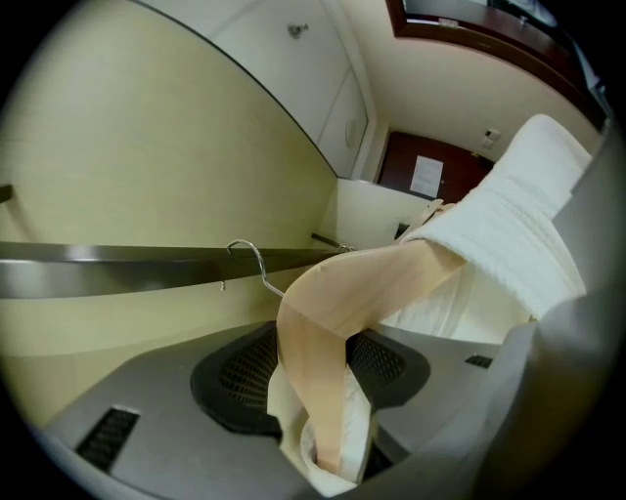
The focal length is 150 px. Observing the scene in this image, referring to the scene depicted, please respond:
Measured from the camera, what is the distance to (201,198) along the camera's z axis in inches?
8.36

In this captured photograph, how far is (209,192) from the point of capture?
22.0 centimetres

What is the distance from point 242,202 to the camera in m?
0.285

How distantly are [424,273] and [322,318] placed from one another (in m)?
0.069

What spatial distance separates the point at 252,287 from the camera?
41.9cm

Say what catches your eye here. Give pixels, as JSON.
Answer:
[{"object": "wire hook", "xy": [261, 264]}, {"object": "rail", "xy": [117, 264]}, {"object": "wooden hanger", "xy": [328, 322]}, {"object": "bathrobe", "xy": [510, 225]}]

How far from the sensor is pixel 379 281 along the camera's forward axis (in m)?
0.078

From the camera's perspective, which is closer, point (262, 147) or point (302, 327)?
point (302, 327)

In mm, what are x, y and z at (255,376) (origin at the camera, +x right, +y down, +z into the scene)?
(-31, 70, 62)

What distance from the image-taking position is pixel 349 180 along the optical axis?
0.595 metres

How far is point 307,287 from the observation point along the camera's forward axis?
0.262 feet

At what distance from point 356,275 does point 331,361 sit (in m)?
0.061

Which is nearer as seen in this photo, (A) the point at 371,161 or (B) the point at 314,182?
(B) the point at 314,182

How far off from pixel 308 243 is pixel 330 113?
0.733 metres

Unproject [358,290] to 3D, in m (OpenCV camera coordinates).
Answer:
(0.026, 0.024, 0.079)

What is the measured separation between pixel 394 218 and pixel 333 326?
1.862 ft

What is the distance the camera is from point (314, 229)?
0.601 metres

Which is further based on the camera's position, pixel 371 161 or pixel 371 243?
pixel 371 161
